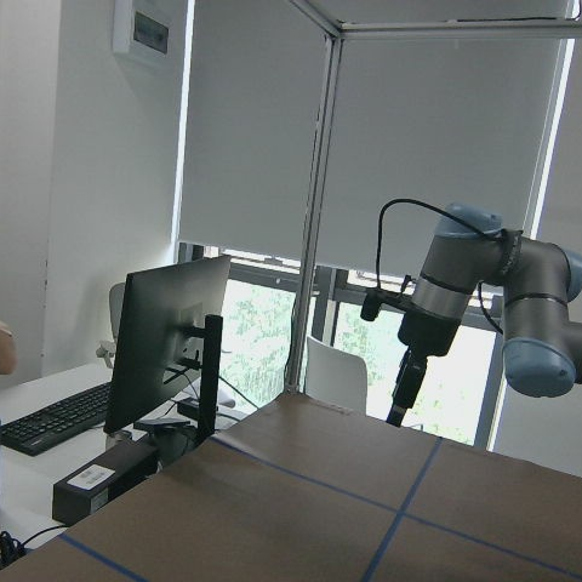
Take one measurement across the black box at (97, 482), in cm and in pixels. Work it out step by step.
Physical size: about 23.4 cm
Edge pixels: (52, 512), (153, 447)
Apparent size = sqrt((153 - 52)^2 + (512 - 447)^2) = 120 px
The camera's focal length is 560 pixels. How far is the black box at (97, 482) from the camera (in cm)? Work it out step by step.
Depth = focal length * physical size / apparent size = 560 * 23.4 / 120 = 109.2 cm
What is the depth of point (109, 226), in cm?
256.5
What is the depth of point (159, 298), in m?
1.111
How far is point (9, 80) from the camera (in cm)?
221.9
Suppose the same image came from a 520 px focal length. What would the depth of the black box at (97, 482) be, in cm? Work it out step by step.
Depth = focal length * physical size / apparent size = 520 * 23.4 / 120 = 101.4 cm
